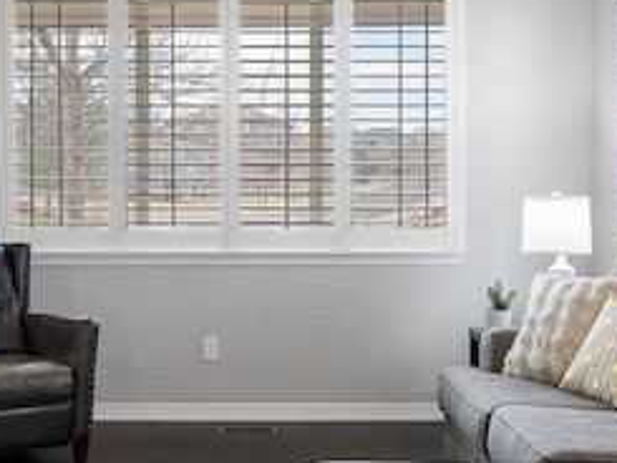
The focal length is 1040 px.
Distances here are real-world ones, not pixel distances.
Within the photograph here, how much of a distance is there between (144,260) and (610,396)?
97.2 inches

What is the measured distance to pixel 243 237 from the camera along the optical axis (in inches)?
209

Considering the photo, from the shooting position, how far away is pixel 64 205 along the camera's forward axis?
5203mm

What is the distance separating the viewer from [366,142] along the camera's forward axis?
5.33m

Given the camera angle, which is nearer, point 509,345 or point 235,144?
point 509,345

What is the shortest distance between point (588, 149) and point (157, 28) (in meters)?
2.27

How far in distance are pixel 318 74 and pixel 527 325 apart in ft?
5.86

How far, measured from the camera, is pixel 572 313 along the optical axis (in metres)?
4.09

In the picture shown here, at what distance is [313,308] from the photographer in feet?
17.5

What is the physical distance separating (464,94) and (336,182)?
785 millimetres

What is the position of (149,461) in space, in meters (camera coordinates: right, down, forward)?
(-0.69, 1.00, 4.48)

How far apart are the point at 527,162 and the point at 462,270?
0.64 metres

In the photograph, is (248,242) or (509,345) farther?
(248,242)

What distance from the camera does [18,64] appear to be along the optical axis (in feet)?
17.0

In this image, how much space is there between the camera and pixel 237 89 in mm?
5262

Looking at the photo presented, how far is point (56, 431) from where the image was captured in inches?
170

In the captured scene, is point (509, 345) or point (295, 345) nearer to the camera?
point (509, 345)

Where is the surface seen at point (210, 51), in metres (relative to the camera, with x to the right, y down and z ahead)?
(-0.50, -0.92, 5.26)

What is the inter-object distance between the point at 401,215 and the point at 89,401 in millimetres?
1885

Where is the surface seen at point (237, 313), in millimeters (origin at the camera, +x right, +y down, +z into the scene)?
(-364, 416, 5291)

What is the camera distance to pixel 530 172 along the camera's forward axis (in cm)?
539
